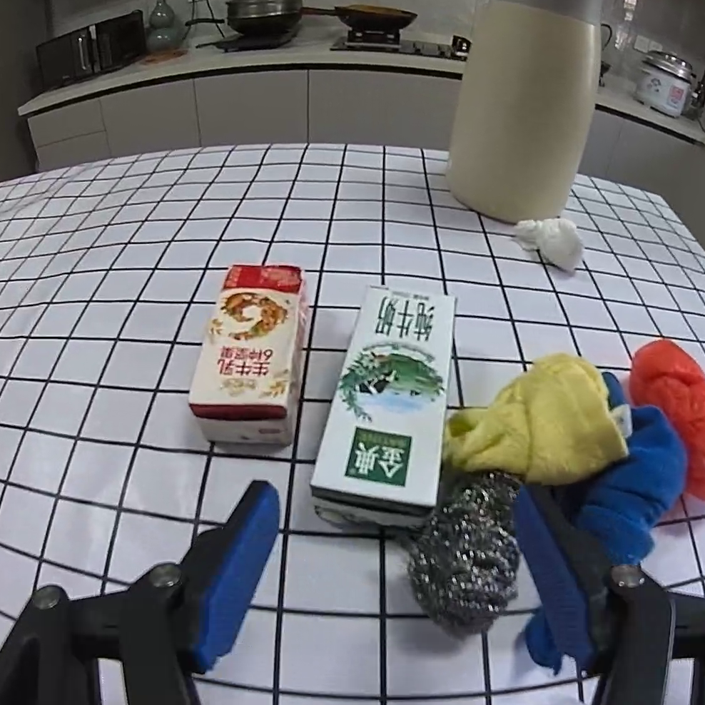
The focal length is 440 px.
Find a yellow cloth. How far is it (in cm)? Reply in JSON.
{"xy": [537, 422], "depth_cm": 18.4}
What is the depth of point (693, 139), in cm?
135.1
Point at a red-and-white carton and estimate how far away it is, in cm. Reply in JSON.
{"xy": [252, 360], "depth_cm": 21.8}
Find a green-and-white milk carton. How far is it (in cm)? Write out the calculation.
Pixel: (387, 401)
Edges: (332, 400), (446, 416)
Apparent size = sqrt((446 - 332)^2 + (416 - 400)^2) = 115 px
Real size: about 5.3 cm
Distance from the camera = focal length * real size / apparent size = 440 * 5.3 / 115 = 20.3 cm
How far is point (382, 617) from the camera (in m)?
0.174
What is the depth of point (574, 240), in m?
0.324
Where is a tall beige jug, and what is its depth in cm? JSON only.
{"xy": [522, 90], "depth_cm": 29.3}
